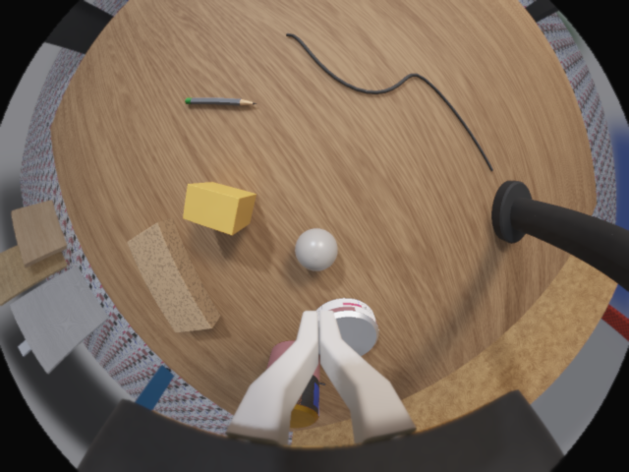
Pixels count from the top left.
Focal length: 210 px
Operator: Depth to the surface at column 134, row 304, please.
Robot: 275 millimetres.
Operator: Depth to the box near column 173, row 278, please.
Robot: 214 millimetres.
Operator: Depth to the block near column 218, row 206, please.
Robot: 170 millimetres.
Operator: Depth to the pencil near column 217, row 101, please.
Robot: 180 millimetres.
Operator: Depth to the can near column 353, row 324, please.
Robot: 216 millimetres.
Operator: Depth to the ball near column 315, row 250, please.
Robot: 186 millimetres.
